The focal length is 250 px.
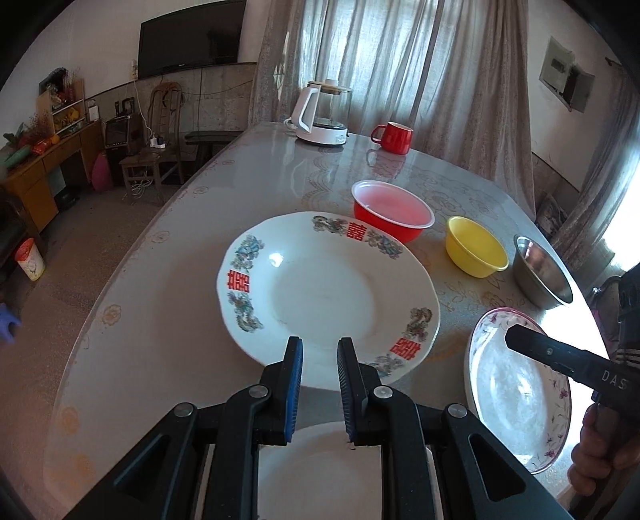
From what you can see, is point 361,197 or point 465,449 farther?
point 361,197

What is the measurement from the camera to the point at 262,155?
0.469 m

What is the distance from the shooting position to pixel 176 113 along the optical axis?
1.437 metres

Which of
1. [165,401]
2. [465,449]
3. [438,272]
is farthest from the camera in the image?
[438,272]

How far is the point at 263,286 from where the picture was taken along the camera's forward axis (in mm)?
218

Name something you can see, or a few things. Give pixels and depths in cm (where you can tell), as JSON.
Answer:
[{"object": "white glass-bodied kettle", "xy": [326, 114]}, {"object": "red mug", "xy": [394, 138], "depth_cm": 60.5}, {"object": "red-marked plate", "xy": [320, 296], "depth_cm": 23.3}, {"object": "plain white dish", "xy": [320, 472], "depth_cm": 13.4}]

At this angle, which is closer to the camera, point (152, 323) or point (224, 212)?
point (152, 323)

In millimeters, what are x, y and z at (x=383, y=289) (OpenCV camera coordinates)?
(67, 11, 247)

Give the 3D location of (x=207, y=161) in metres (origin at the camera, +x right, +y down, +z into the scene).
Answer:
(-0.888, -0.944, 1.664)

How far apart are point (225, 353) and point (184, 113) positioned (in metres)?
2.229

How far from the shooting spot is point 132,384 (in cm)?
14.8

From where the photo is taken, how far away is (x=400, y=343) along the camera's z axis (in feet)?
0.613

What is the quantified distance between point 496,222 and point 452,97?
1464mm

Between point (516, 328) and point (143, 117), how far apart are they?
8.434ft

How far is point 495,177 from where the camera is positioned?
1363mm

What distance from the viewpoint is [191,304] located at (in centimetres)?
21.2

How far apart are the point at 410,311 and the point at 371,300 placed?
43 millimetres

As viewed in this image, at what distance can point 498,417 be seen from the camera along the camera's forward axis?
0.167m
